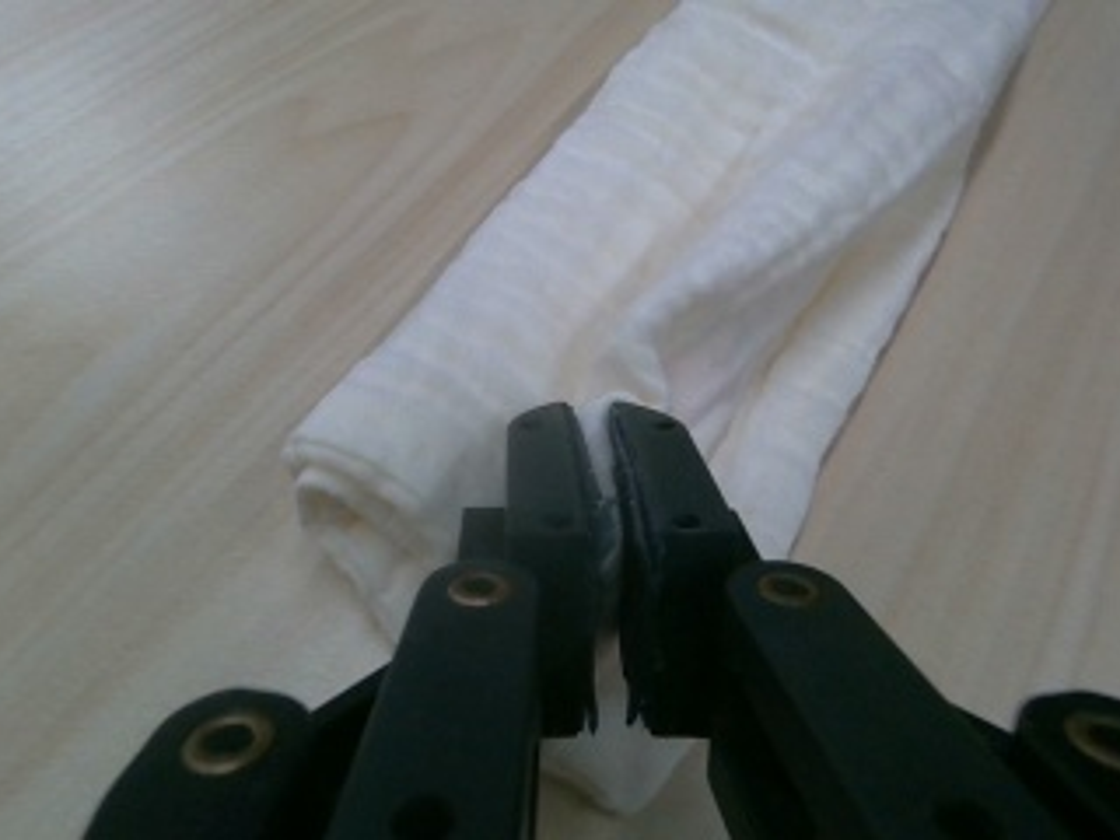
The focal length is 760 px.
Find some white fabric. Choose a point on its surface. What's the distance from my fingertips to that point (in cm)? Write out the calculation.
Where the fingertips would meet: at (583, 470), depth ≈ 11.4 cm
White fabric: at (754, 225), depth ≈ 13.5 cm
Forward = object depth − fingertip depth = 13.5 − 11.4 = 2.1 cm
Right of the fingertips ≈ 3.2 cm
Down from the fingertips ≈ -4.2 cm
Straight-line distance = √(forward² + right² + down²) = √(2.1² + 3.2² + (-4.2)²) = 5.7 cm
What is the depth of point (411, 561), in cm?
9.5
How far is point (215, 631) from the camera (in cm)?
11.0
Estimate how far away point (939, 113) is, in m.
0.167
